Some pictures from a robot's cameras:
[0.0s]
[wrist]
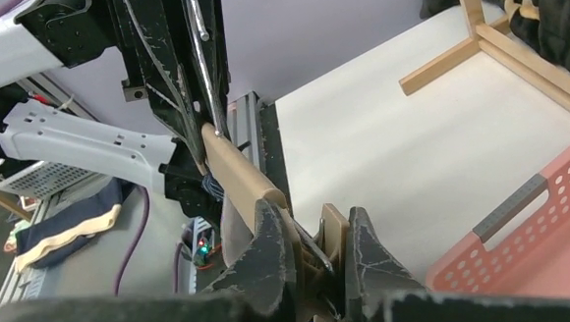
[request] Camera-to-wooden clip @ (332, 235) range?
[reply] 11.0 centimetres
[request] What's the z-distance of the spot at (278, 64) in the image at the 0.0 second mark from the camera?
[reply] 83.6 centimetres
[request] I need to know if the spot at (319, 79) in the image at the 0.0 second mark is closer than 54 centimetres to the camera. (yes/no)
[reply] no
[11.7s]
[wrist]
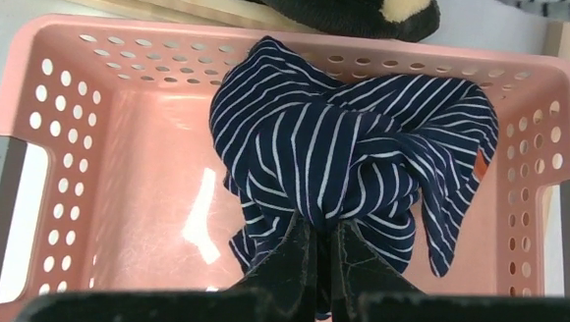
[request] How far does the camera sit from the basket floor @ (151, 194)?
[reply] 28.9 centimetres
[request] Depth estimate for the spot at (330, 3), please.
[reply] 21.6 centimetres
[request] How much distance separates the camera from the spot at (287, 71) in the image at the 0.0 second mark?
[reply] 84.6 centimetres
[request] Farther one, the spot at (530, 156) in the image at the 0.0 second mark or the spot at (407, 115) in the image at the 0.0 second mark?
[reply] the spot at (407, 115) in the image at the 0.0 second mark
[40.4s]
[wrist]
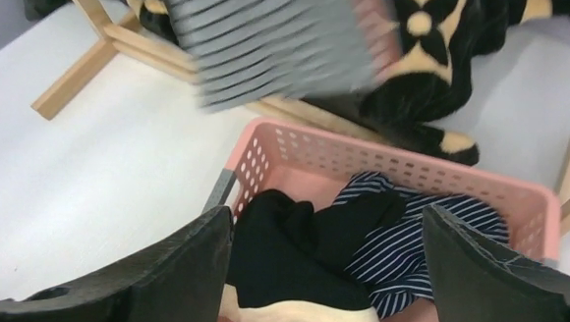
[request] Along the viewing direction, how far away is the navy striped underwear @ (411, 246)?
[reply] 35.2 centimetres
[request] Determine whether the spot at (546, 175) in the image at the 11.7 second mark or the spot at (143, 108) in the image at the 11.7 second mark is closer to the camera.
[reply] the spot at (546, 175) in the image at the 11.7 second mark
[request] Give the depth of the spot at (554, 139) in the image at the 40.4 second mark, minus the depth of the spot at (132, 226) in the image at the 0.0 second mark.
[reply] -32.7 centimetres
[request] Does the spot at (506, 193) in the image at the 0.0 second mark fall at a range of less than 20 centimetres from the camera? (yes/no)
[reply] no
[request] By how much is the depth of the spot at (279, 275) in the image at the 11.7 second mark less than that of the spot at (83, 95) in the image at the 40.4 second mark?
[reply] 49.9 centimetres
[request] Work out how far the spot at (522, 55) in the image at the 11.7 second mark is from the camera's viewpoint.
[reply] 21.3 centimetres
